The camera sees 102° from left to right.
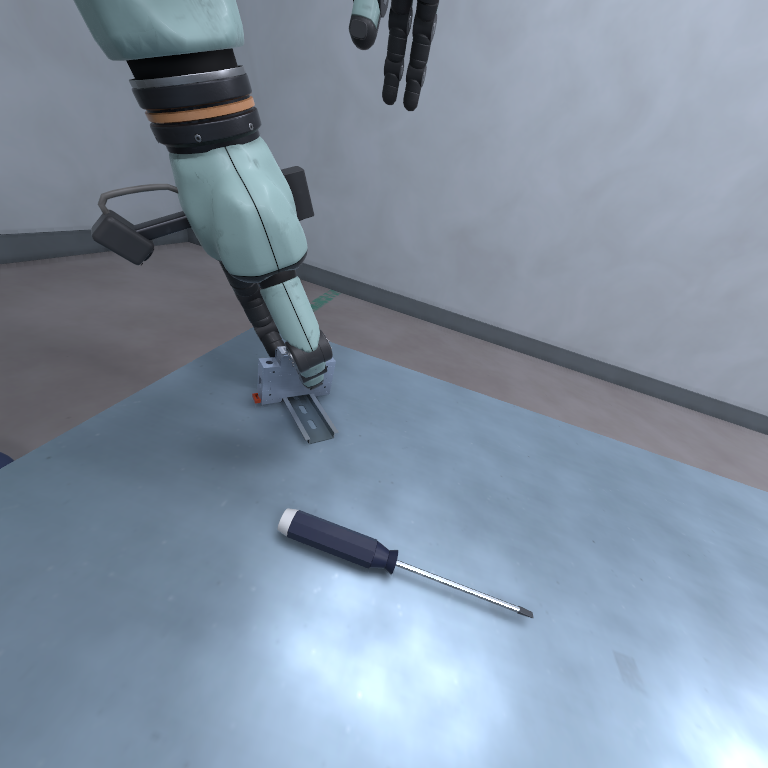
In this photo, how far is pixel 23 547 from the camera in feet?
0.581

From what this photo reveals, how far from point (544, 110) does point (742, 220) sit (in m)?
1.179

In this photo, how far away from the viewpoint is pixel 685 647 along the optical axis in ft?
0.747

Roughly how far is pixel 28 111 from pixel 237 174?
82.79 inches

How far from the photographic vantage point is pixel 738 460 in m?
1.651

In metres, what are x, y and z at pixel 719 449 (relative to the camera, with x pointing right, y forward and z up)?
(1.853, 1.704, -0.362)

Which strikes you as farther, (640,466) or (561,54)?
(561,54)

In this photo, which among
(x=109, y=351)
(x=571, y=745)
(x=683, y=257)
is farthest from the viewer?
(x=683, y=257)

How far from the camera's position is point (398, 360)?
1598 millimetres

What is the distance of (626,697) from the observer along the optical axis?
0.631ft

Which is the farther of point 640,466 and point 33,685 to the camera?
point 640,466

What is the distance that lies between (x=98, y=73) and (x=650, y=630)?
263.3cm

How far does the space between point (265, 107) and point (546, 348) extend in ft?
7.558

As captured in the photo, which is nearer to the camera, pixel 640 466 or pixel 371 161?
pixel 640 466

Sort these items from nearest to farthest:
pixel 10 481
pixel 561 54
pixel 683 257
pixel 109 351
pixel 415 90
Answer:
1. pixel 10 481
2. pixel 415 90
3. pixel 109 351
4. pixel 561 54
5. pixel 683 257

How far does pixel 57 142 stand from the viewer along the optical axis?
143.3cm

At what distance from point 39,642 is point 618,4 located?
8.093 ft

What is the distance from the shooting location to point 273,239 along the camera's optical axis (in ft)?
0.610

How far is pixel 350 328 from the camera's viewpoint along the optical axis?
1776mm

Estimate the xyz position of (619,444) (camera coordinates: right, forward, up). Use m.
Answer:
(0.344, 0.450, -0.088)

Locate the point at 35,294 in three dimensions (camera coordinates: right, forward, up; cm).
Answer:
(-141.9, 125.6, 36.4)

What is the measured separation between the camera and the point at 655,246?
1.733 metres

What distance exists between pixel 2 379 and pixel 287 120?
1885mm
